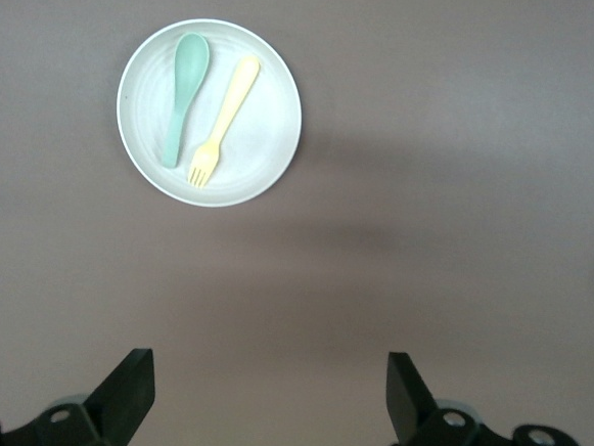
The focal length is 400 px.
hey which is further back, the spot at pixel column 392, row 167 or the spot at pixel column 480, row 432 The farther one is the spot at pixel column 392, row 167.
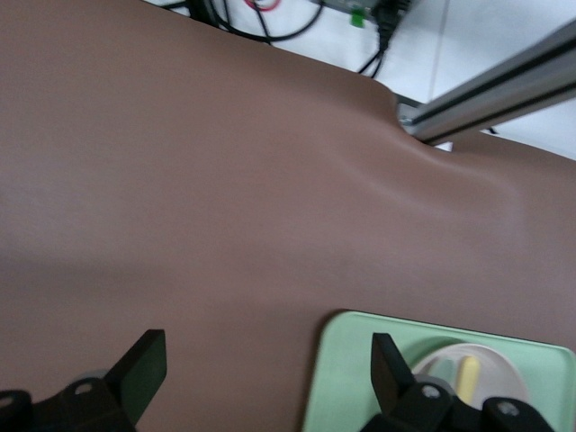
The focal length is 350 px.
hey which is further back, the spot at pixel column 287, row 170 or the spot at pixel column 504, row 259 The farther one is the spot at pixel column 504, row 259.
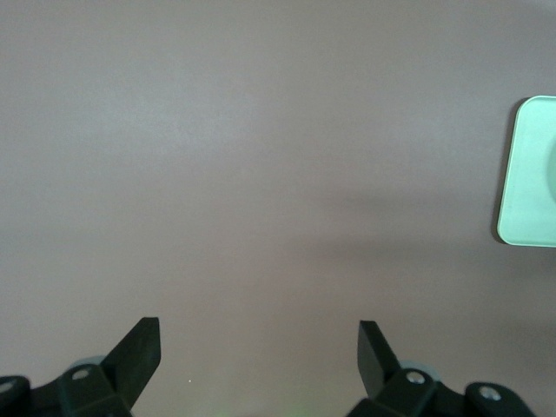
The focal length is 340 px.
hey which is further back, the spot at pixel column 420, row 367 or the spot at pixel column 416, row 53 The farther one is the spot at pixel column 420, row 367.
